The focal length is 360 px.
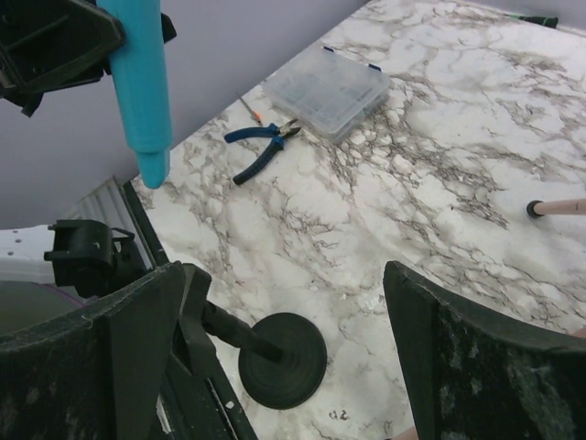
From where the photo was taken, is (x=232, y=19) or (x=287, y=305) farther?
(x=232, y=19)

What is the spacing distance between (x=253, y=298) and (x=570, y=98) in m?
0.513

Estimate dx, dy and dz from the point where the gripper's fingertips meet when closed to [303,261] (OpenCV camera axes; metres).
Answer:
(0.016, 0.034, 0.343)

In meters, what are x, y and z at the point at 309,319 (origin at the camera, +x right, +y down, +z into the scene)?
(0.016, 0.120, 0.447)

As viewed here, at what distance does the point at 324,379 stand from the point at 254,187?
1.053 feet

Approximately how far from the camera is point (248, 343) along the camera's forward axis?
0.344m

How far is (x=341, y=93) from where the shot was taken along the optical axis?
1.905ft

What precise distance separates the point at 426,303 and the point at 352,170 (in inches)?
18.21

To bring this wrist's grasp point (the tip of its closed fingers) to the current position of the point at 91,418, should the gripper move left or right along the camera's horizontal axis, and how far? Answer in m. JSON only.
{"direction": "left", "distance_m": 0.042}

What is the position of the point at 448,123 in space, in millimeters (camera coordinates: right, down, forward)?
(227, -148, 532)

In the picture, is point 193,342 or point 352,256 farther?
point 352,256

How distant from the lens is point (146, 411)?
112 mm

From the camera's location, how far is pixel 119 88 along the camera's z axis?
0.221 m

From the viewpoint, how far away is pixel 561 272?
0.379m

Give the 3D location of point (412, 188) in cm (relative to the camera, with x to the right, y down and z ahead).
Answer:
(16.1, -4.7, 49.5)

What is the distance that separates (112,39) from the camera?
0.196 metres

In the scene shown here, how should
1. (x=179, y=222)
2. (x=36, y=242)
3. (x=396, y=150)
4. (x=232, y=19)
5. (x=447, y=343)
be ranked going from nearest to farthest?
(x=447, y=343) < (x=36, y=242) < (x=396, y=150) < (x=179, y=222) < (x=232, y=19)

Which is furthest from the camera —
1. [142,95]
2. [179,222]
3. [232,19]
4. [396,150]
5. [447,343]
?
[232,19]

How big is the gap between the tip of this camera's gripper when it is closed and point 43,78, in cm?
19.4

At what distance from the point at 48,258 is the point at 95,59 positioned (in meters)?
0.319

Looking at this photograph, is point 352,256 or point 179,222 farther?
point 179,222

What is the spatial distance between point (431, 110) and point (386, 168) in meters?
0.126

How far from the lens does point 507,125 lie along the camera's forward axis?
19.54 inches

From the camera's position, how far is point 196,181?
654 mm

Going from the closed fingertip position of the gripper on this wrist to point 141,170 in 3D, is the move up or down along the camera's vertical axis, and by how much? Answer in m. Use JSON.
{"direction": "up", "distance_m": 0.057}

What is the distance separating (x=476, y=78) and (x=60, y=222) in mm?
641

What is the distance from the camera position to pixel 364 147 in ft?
1.844
